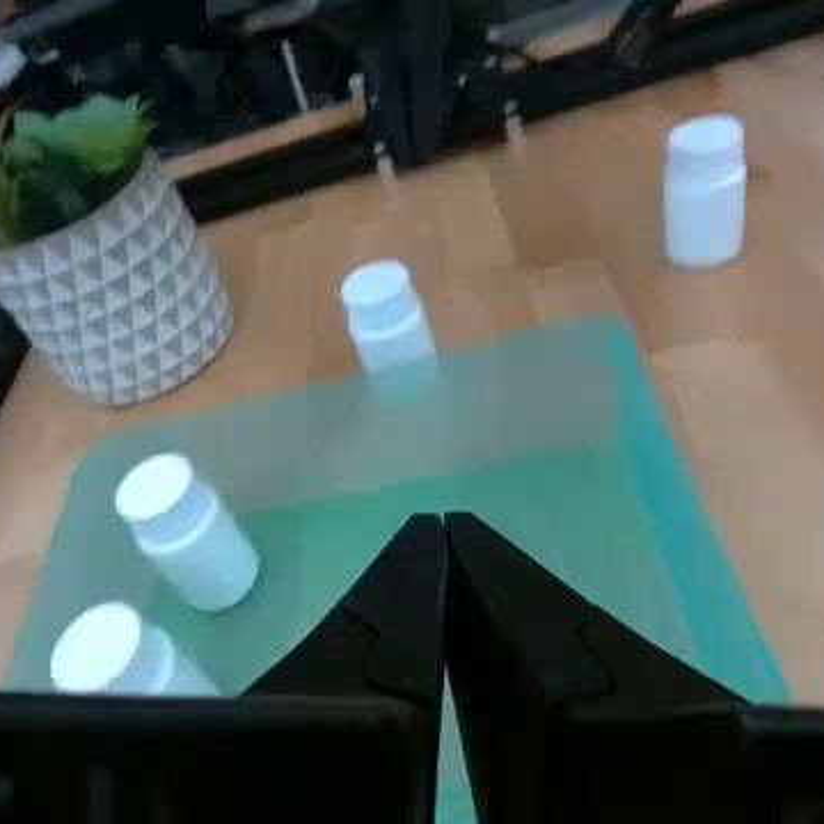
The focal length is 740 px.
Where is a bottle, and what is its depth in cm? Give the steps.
Pixel: (193, 541)
Edge pixels: (132, 468), (243, 596)
Apparent size = sqrt((243 - 132)**2 + (596 - 468)**2) = 169 px
Real size ~ 7.7 cm
Distance from the camera = focal length * real size / apparent size = 740 * 7.7 / 169 = 33.7 cm
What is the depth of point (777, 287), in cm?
38.3
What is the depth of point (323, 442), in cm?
34.8
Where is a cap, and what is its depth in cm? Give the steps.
Pixel: (381, 300)
Edge pixels: (347, 306), (409, 284)
Apparent size = sqrt((409 - 347)**2 + (306 - 284)**2) = 66 px
Real size ~ 3.3 cm
Distance from the camera = focal length * real size / apparent size = 740 * 3.3 / 66 = 37.0 cm
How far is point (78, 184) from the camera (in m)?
0.41
